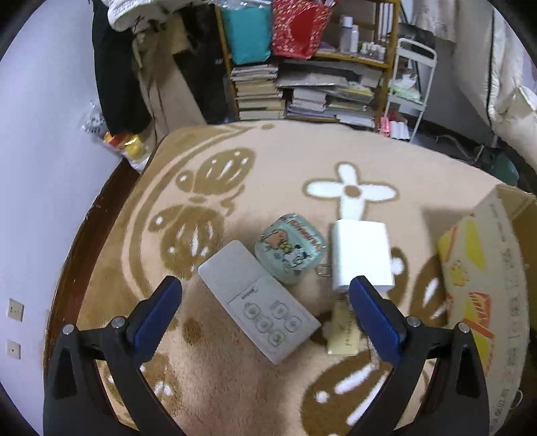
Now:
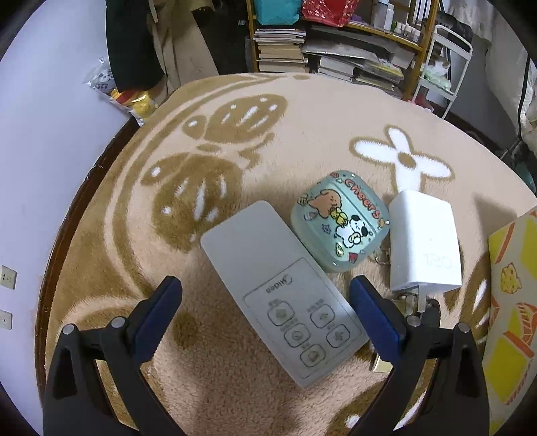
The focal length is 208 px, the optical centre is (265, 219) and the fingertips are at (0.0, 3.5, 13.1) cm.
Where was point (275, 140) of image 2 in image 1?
[246, 190]
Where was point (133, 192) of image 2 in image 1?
[142, 236]
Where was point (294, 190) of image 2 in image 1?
[259, 229]
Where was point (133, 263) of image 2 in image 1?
[149, 289]
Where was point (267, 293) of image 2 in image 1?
[242, 299]
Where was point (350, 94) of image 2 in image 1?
[308, 138]
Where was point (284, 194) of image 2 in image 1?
[252, 233]
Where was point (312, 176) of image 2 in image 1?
[272, 218]
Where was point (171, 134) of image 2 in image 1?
[166, 187]
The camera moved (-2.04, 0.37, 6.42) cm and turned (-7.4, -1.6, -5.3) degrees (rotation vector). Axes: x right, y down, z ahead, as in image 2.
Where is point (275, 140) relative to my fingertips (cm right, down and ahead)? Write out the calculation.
Match in image 1: (246, 190)
Lens distortion: too large to triangulate
Estimated depth ~ 17.9 cm
Right of the camera ~ 0.8 cm
Down from the camera ~ -7.2 cm
Offset = (right, down, depth) - fingertips = (0.8, -7.2, 17.9) - (0.0, 3.5, 13.1) = (0.8, -10.7, 4.8) cm
Would the fingertips close on that exact spot? no
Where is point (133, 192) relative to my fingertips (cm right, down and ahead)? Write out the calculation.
Match in image 1: (142, 236)
Lens distortion: large, but it mostly cancels out here
Without the rotation = (142, 236) rotated by (7.4, 1.6, 5.3) degrees = (150, 198)
Shift in x = 150 - 133 = 17 px
Pixels from centre = 150 - 265 = -115 px
Depth = (focal length * move right - pixels from centre * move ahead) / shift = (208 * (-2.04) - (-115) * 6.42) / 17 = (-424.32 - (-738.3)) / 17 = 313.98 / 17 = 18.5 cm
Right of the camera ~ -14.0 cm
Down from the camera ~ -2.8 cm
Offset = (right, down, depth) - fingertips = (-14.0, -2.8, 18.5) - (0.0, 3.5, 13.1) = (-14.0, -6.3, 5.4) cm
Would the fingertips close on that exact spot? no
